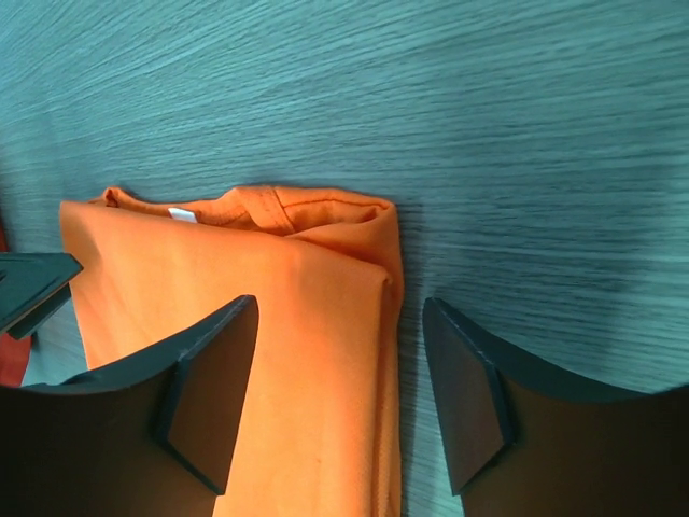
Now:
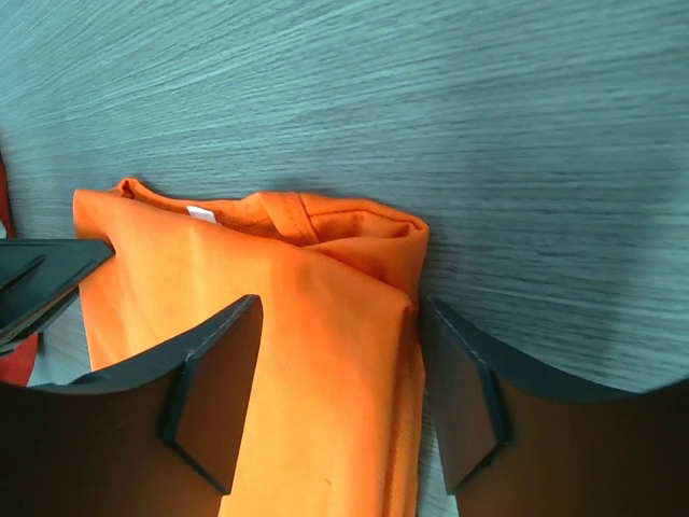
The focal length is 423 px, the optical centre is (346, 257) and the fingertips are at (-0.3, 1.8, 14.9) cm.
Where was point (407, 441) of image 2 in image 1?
[390, 412]
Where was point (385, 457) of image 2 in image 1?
[372, 432]
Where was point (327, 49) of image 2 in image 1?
[292, 21]
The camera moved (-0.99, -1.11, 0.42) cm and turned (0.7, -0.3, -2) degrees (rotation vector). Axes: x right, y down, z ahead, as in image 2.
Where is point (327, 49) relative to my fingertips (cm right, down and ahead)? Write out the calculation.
Same point in image 1: (292, 21)
Lens distortion: small
Without the rotation = (292, 21) rotated by (-0.7, 0.3, 2) degrees = (303, 26)
Shift in x = 303 - 327 = -24 px
Pixels from centre = 303 - 346 = -43 px
Depth = (focal length × move right - pixels from centre × move ahead) / shift = (423 × (-0.99) - (-43) × 0.42) / (-24) = (-418.77 - (-18.06)) / (-24) = -400.71 / (-24) = 16.7 cm
Right of the camera = (x - centre x) × depth / focal length = (327 - 346) × 16.7 / 423 = -0.8 cm
Down from the camera = (y - centre y) × depth / focal length = (49 - 257) × 16.7 / 423 = -8.2 cm
Offset = (right, down, depth) - fingertips = (-0.8, -8.2, 16.7) - (-0.3, 1.8, 14.9) = (-0.5, -10.0, 1.8) cm
Would the fingertips close on that exact spot? no
